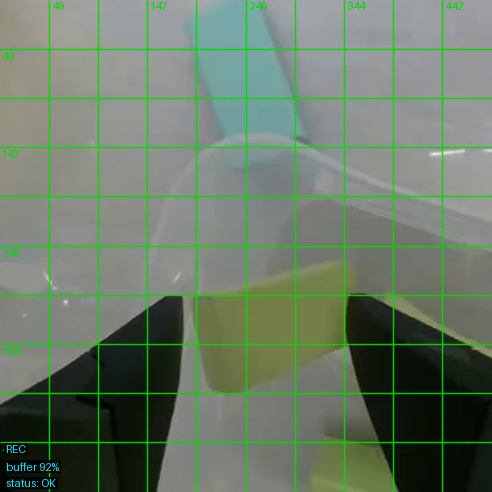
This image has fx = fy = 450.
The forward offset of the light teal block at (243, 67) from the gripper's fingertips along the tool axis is 9.0 cm.
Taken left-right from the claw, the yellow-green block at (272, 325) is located 0.1 cm left.
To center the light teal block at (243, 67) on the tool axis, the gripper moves 0.7 cm left and 5.9 cm up.
